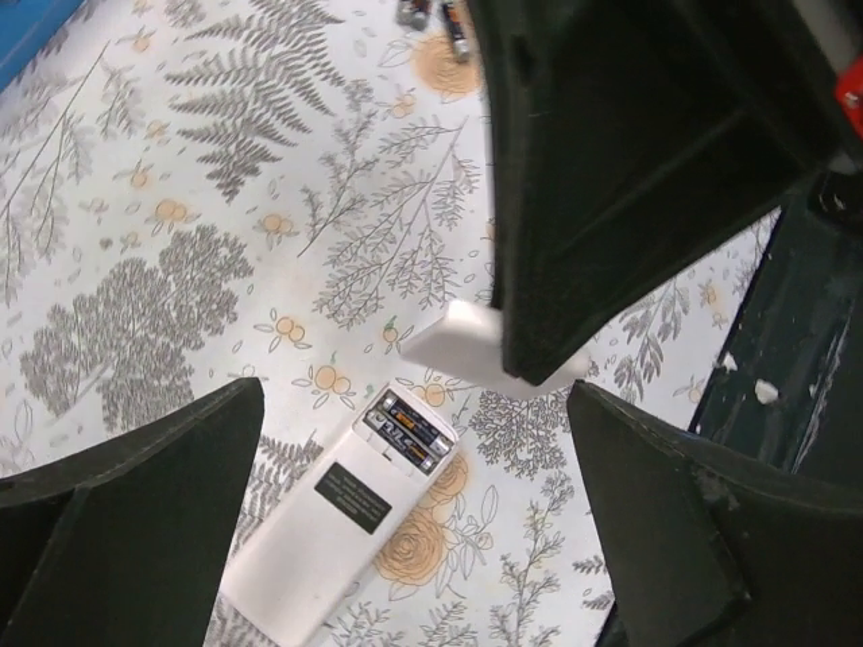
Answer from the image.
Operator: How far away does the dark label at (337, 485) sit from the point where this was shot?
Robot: It's about 26.2 cm away.
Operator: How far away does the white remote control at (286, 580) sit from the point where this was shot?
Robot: It's about 25.0 cm away.
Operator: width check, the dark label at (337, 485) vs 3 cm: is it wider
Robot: Nope
